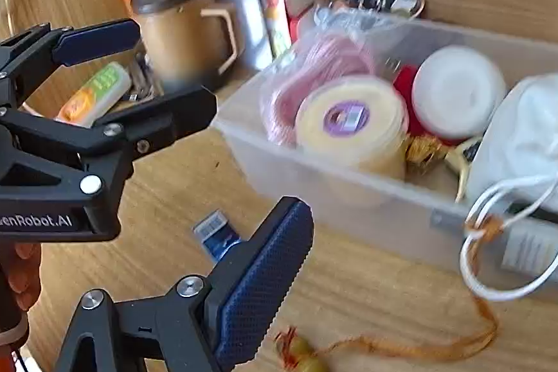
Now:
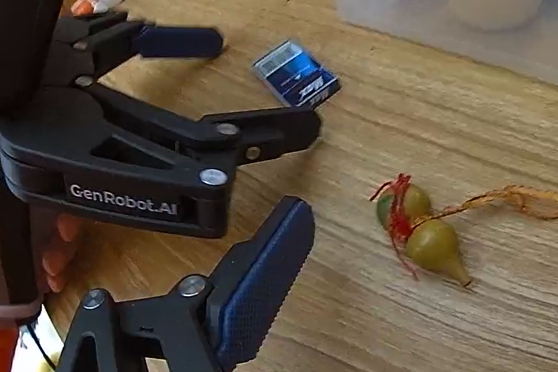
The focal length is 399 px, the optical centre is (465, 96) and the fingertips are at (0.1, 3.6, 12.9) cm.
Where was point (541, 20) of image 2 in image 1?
[397, 202]
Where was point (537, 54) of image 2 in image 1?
[393, 231]
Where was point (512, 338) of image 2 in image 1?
out of view
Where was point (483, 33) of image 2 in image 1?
[356, 211]
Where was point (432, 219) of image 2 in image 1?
[310, 356]
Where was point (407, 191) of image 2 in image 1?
[292, 340]
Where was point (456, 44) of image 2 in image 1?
[336, 220]
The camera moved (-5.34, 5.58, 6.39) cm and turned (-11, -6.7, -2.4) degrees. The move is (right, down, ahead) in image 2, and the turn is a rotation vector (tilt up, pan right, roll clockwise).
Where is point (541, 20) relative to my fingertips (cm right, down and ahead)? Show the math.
Match in image 1: (397, 202)
Lens distortion: too large to triangulate
Depth ≈ 15.6 cm
Right of the camera ≈ 3.1 cm
Down from the camera ≈ -3.1 cm
From the fingertips = (right, down, depth) − fingertips = (3.1, -3.1, 15.6) − (0.1, 3.6, 12.9) = (3.0, -6.7, 2.7) cm
Would the fingertips close on that exact spot? no
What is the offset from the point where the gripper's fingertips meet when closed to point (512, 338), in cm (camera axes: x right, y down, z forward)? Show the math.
Match in image 1: out of view, so can't triangulate
Depth ≈ 11.0 cm
Right of the camera ≈ 1.5 cm
Down from the camera ≈ 7.8 cm
From the fingertips = (right, down, depth) − fingertips = (1.5, 7.8, 11.0) − (0.1, 3.6, 12.9) = (1.4, 4.2, -1.9) cm
Would the fingertips close on that exact spot? no
